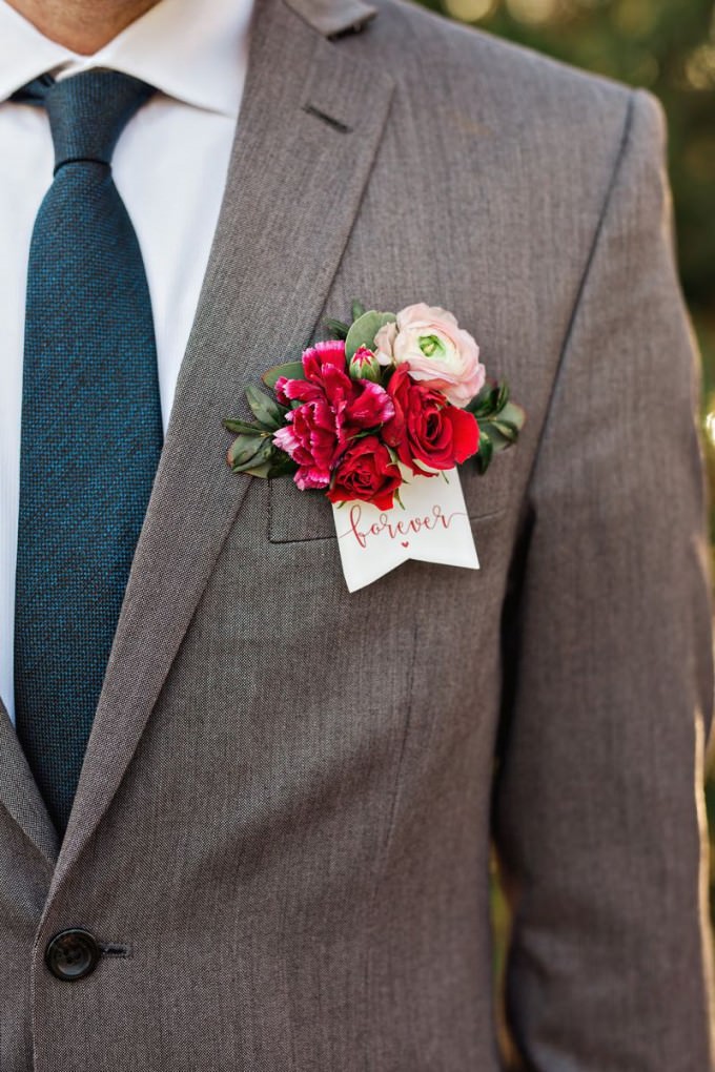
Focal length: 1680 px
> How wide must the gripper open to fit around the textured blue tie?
About 0.058 m across.
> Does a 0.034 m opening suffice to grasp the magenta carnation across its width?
no
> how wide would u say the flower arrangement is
Close to 0.119 m.
